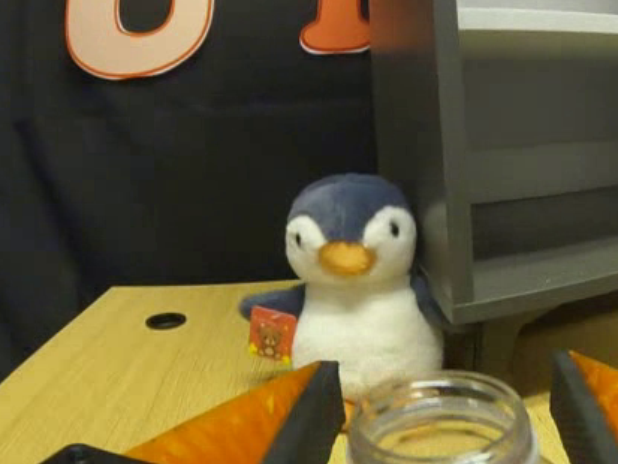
Question: Who's closer to the camera, the spot at pixel (534,301) or the spot at pixel (617,442)? Answer in a sentence.
Answer: Depth-wise, of the spot at pixel (534,301) and the spot at pixel (617,442), the nearer is the spot at pixel (617,442).

Question: Estimate the camera's range to the spot at pixel (374,316). Answer in a sentence.
Answer: The spot at pixel (374,316) appears at a camera distance of 0.377 m.

Question: What is the Euclidean distance between the spot at pixel (617,442) and the spot at pixel (374,316)? Answer in a sentence.
Answer: The spot at pixel (617,442) and the spot at pixel (374,316) sit about 0.293 m from each other.

Question: Nearer to camera: the spot at pixel (326,121), or the spot at pixel (297,434)? Answer in a sentence.
Answer: Between the spot at pixel (326,121) and the spot at pixel (297,434), the one that comes first in depth is the spot at pixel (297,434).

Question: Please tell me the depth of the spot at pixel (32,214) as seen from the camera. Answer in a sentence.
Answer: Measured from the camera, the spot at pixel (32,214) is 0.784 m away.

Question: Straight-line distance, the spot at pixel (32,214) to the spot at pixel (534,301)? Answer in a sentence.
Answer: The straight-line distance between the spot at pixel (32,214) and the spot at pixel (534,301) is 0.828 m.

